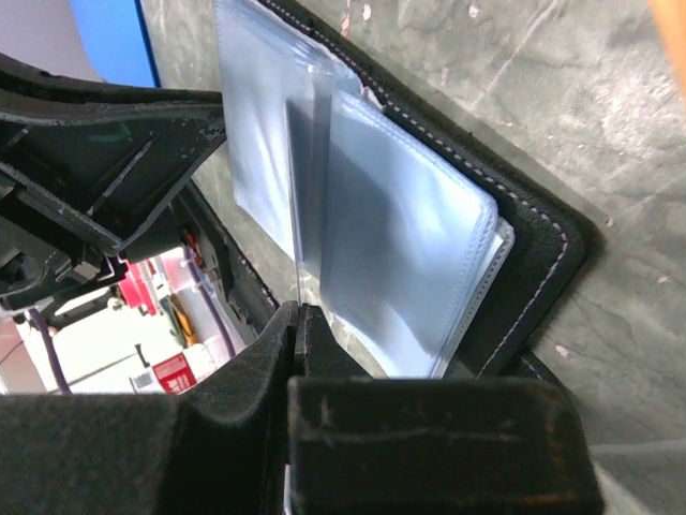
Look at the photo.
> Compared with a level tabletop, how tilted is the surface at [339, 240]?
1 deg
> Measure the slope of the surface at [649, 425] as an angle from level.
0 deg
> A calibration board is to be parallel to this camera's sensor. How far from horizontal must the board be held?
64 deg
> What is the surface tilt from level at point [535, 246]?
3 deg
